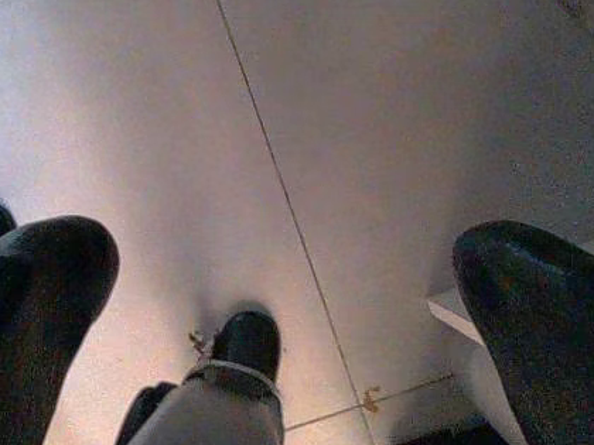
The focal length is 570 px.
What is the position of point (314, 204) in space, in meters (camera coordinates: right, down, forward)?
(0.018, -0.021, 0.623)

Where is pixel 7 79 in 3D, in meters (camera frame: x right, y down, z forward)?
(-0.331, -0.163, 0.613)

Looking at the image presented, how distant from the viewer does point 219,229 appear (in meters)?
0.620

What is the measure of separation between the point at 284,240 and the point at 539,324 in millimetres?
541

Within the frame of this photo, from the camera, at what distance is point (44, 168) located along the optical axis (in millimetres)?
613

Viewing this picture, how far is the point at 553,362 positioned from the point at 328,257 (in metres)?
0.543

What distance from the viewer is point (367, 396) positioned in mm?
629

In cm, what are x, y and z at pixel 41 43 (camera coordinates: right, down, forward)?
(-29.1, -20.5, 61.3)

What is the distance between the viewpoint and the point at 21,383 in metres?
0.068

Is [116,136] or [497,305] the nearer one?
[497,305]

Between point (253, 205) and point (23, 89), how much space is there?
29.5 cm

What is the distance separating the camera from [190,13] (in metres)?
0.618

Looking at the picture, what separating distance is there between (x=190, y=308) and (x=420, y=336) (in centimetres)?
24.7

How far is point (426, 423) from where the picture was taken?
2.067 feet

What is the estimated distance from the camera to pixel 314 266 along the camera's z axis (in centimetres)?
62.5

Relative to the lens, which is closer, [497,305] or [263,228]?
[497,305]

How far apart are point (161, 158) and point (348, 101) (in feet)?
0.703

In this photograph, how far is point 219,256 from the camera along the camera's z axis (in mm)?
621

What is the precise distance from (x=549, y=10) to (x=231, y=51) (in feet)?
1.153

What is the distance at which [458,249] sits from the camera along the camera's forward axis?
0.108m

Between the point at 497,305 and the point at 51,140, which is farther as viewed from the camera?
the point at 51,140
